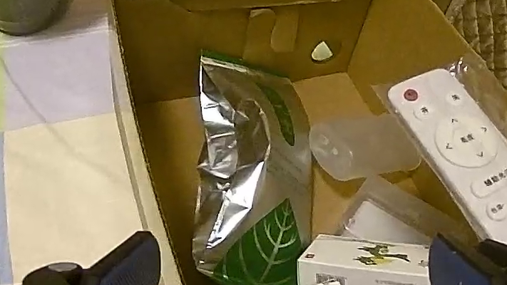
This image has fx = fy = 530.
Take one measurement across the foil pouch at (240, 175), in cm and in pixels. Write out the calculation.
Actual size ≈ 7.3 cm
Edge pixels: (199, 174), (310, 178)
Apparent size = √((310 - 199)² + (178 - 174)²) = 111 px
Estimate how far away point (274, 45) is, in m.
0.412
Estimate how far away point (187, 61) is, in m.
0.393
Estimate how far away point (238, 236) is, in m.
0.301
